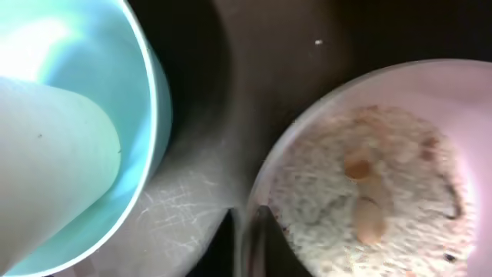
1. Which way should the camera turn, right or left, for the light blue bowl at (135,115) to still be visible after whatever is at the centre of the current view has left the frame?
left
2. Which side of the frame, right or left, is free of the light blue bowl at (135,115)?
right
